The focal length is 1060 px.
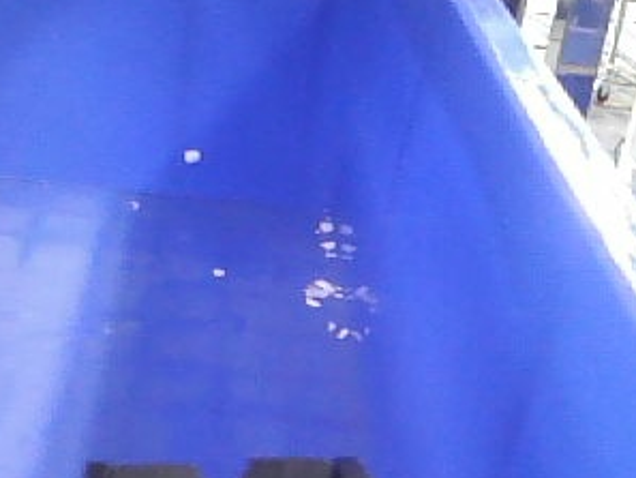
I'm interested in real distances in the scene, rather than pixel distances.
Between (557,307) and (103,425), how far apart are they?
0.216 meters

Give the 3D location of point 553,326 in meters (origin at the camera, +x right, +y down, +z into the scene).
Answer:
(0.054, 0.020, 0.251)

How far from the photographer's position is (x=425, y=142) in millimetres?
402

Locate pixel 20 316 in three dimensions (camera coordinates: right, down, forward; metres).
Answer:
(-0.130, 0.034, 0.456)

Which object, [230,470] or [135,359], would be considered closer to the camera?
[230,470]

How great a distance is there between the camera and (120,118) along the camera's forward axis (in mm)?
553

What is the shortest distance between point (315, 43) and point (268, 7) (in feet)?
0.101

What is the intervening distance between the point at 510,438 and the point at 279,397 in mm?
178

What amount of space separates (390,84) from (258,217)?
0.123 m

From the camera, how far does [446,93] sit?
1.240 ft

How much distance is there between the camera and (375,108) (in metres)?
0.507

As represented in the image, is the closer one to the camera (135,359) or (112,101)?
(135,359)

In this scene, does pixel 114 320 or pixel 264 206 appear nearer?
pixel 114 320

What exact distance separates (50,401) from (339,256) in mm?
185

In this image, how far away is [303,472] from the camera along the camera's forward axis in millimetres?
106

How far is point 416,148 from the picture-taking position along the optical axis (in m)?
0.418

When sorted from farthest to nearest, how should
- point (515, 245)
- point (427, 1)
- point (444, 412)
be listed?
point (427, 1) > point (444, 412) > point (515, 245)

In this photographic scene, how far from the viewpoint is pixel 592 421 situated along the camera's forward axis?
22.4 centimetres

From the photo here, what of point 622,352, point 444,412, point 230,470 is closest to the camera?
point 622,352

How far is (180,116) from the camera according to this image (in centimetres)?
55.6

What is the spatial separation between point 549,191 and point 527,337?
3.6cm

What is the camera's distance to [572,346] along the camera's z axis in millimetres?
237

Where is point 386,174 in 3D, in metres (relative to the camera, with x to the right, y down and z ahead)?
(0.030, -0.028, 0.473)
